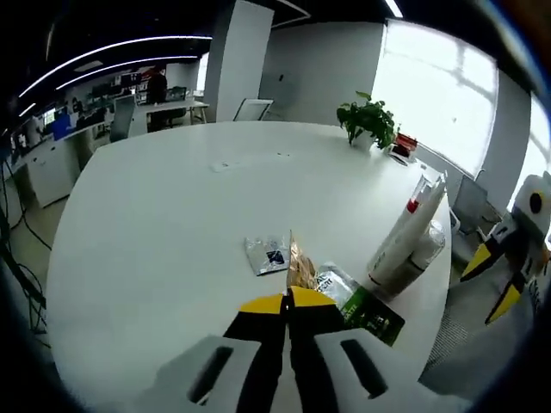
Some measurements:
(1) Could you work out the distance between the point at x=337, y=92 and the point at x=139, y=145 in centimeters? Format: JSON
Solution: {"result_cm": 265.0}
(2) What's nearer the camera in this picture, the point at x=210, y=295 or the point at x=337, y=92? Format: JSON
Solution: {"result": "point at x=210, y=295"}
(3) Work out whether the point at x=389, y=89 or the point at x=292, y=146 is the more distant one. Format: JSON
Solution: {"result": "point at x=389, y=89"}
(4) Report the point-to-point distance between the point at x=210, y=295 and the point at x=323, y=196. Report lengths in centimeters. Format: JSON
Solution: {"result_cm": 32.4}
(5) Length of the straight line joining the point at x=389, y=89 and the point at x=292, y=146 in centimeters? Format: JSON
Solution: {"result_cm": 218.9}
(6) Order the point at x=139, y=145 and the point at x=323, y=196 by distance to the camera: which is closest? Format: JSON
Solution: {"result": "point at x=323, y=196"}
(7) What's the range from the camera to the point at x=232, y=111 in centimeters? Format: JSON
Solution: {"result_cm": 250.5}
